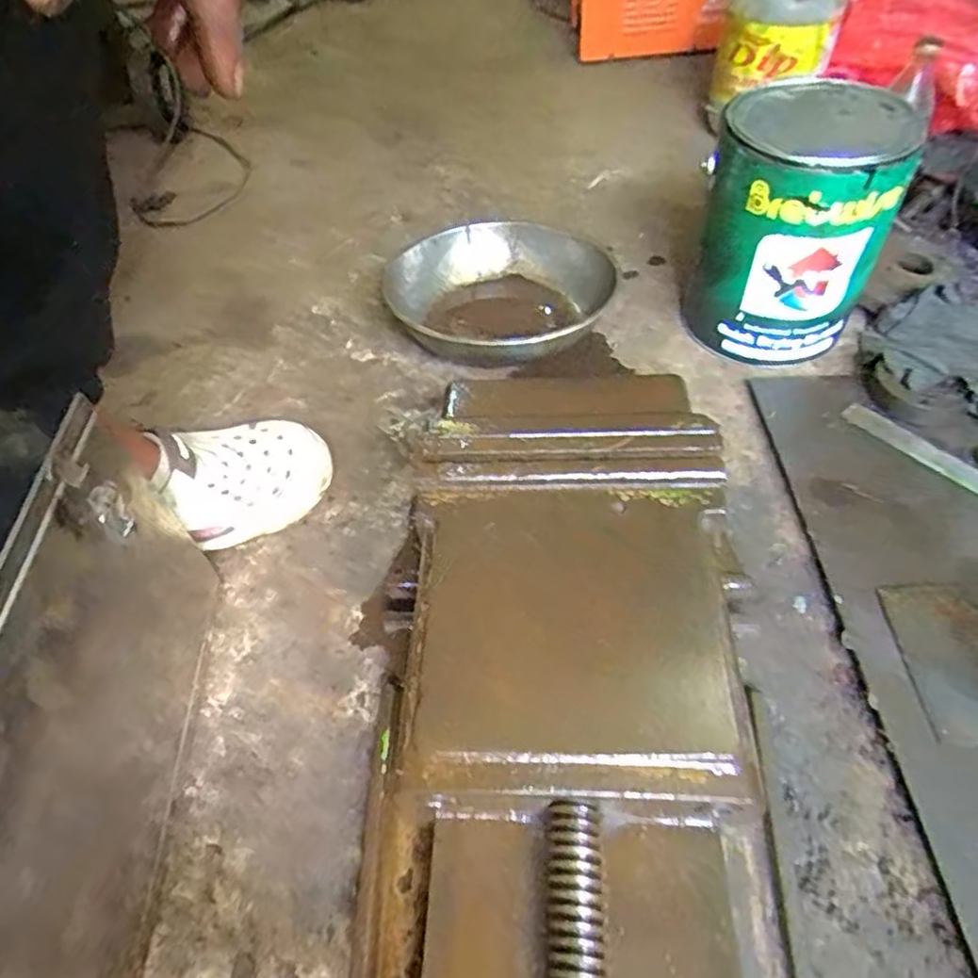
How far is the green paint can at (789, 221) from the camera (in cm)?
61.8
